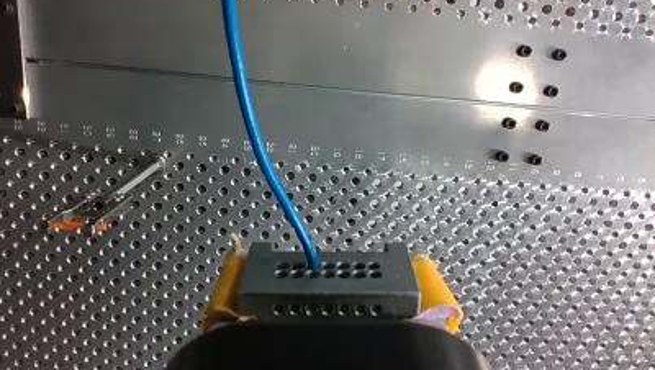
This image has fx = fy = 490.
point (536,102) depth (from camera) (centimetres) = 43.4
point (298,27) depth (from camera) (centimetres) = 41.2
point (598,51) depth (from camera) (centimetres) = 42.3
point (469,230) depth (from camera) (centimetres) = 46.5
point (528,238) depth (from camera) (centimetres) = 46.9
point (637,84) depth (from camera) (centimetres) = 43.1
